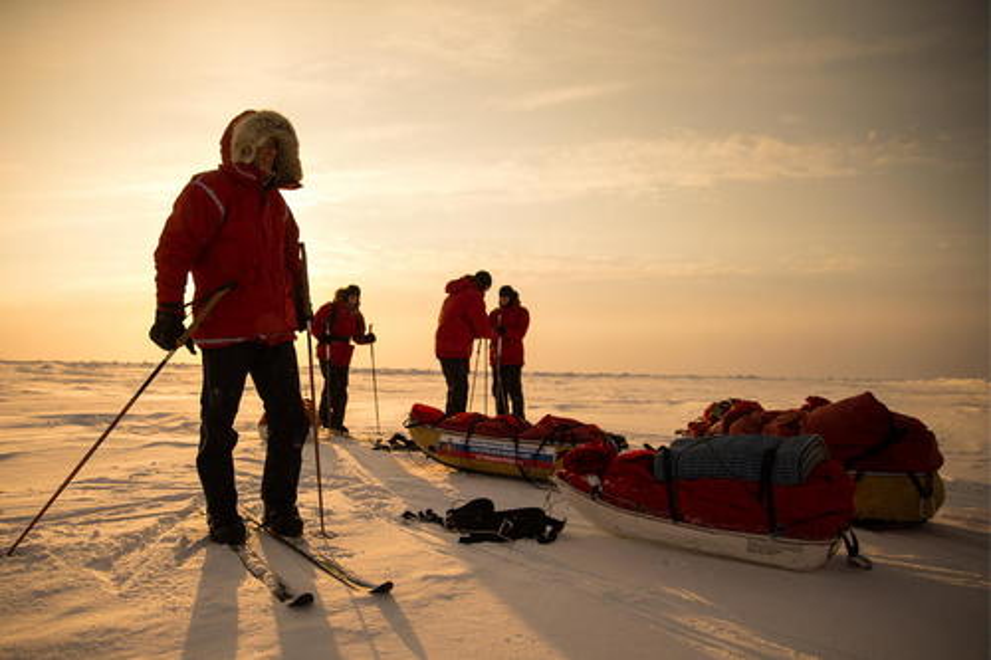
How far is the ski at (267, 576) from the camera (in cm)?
257.3
